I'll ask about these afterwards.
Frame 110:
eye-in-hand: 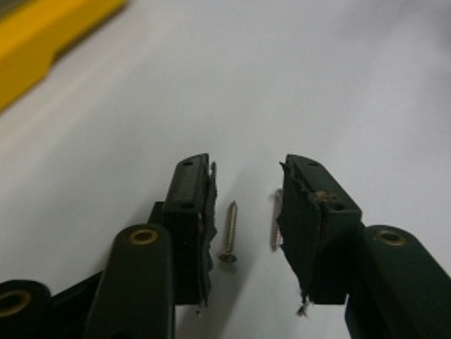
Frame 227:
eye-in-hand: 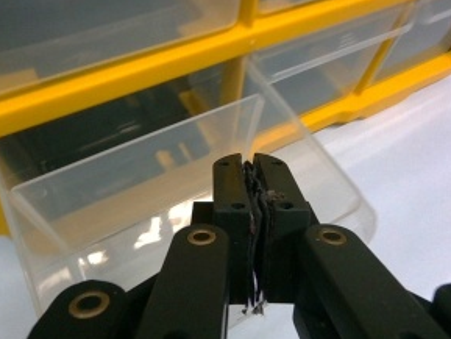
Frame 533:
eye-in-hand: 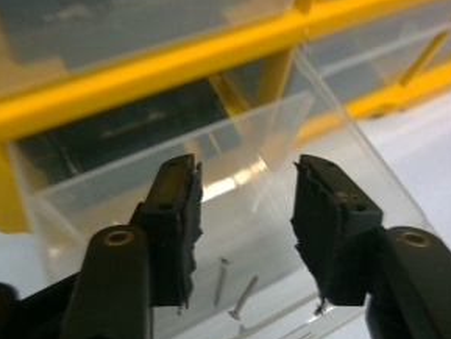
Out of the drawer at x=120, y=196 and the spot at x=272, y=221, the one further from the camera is the spot at x=272, y=221.
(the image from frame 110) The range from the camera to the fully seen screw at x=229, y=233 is 12.6 cm.
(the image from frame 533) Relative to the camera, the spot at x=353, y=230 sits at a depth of 7.7 cm.
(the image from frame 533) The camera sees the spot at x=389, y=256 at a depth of 7.0 cm.
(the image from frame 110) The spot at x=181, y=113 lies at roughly 15.2 cm from the camera.
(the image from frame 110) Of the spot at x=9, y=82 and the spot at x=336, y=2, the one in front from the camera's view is the spot at x=9, y=82.
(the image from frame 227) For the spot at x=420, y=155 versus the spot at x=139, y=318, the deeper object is the spot at x=420, y=155.
